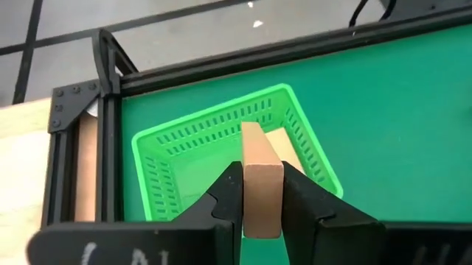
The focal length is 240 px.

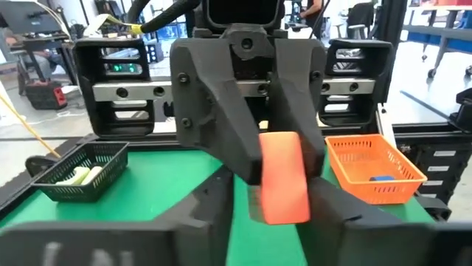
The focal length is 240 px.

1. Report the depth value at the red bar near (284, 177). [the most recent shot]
3 inches
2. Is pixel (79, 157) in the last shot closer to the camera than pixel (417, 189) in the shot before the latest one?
No
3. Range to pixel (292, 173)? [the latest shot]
3 inches
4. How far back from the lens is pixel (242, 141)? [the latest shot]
3 inches
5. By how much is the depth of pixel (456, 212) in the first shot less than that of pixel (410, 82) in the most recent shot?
121 inches
